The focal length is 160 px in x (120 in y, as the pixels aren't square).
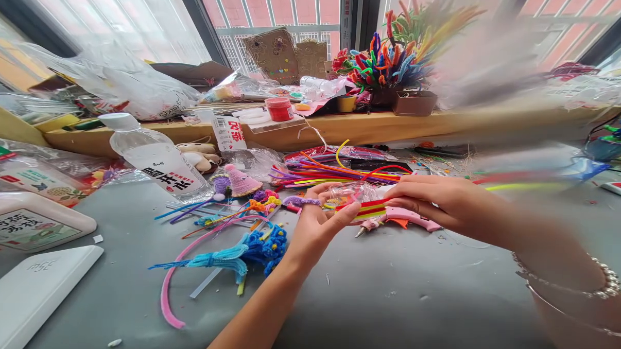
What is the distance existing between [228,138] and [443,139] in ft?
2.20

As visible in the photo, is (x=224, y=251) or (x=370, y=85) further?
(x=370, y=85)

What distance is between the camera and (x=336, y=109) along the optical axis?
0.49 m

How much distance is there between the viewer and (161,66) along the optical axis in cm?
66.6

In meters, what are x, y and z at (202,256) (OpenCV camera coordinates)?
(-0.138, 0.140, 0.233)

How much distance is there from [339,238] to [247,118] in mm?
420

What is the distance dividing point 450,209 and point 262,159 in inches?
14.66

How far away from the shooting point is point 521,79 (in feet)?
1.37

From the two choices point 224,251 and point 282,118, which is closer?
point 224,251

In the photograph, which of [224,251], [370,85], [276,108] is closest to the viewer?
[224,251]

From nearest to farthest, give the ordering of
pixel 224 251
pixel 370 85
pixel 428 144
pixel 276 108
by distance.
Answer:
pixel 224 251, pixel 276 108, pixel 370 85, pixel 428 144

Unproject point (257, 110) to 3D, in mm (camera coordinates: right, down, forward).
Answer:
(-138, -228, 454)

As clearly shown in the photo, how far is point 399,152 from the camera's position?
52.1 cm

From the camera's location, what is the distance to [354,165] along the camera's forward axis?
479 mm

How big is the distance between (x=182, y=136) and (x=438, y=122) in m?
0.74

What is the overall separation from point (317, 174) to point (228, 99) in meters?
0.48

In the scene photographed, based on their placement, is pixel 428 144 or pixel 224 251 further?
pixel 428 144

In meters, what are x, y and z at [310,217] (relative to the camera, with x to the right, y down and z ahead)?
(0.002, 0.063, 0.182)

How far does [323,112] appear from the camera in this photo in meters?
0.51

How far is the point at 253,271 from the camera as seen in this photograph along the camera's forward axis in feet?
0.81

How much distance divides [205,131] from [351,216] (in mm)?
519

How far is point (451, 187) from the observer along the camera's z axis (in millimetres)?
117

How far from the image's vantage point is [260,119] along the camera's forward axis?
1.393ft
